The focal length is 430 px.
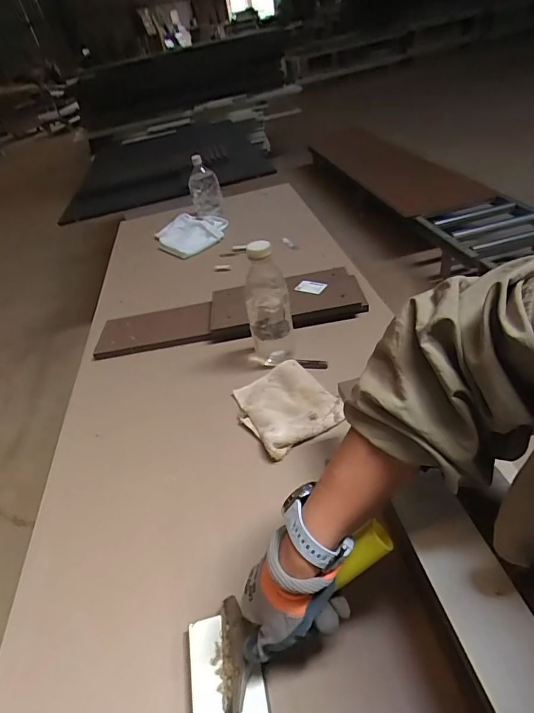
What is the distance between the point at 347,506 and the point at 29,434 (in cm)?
218.8

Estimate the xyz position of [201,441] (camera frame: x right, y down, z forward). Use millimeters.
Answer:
(-107, 139, 708)

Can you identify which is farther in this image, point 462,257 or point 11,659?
point 462,257

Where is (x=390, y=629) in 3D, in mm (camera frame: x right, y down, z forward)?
(126, 276, 437)

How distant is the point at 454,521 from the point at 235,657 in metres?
0.244

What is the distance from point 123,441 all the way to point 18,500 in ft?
4.665

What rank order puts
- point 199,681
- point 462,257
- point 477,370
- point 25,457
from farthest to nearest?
point 462,257
point 25,457
point 199,681
point 477,370

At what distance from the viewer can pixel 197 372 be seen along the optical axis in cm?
84.4

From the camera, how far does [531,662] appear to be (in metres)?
0.299

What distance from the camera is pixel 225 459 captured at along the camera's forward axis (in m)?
0.669

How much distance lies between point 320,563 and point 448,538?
0.120 meters

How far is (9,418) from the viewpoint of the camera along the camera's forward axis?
7.233ft

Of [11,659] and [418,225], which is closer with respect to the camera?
[11,659]

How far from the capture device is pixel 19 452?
2042mm

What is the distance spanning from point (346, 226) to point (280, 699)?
265.4cm

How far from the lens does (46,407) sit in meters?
2.239

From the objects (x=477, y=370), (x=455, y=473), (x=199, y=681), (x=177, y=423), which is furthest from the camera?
(x=177, y=423)

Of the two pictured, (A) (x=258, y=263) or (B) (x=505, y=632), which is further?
(A) (x=258, y=263)

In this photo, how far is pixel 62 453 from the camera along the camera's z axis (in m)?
0.705

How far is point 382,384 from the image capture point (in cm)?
32.2

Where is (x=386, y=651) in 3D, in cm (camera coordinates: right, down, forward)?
(11.6, 28.7, 41.9)

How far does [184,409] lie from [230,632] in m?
0.392

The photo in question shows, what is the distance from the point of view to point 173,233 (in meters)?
1.386
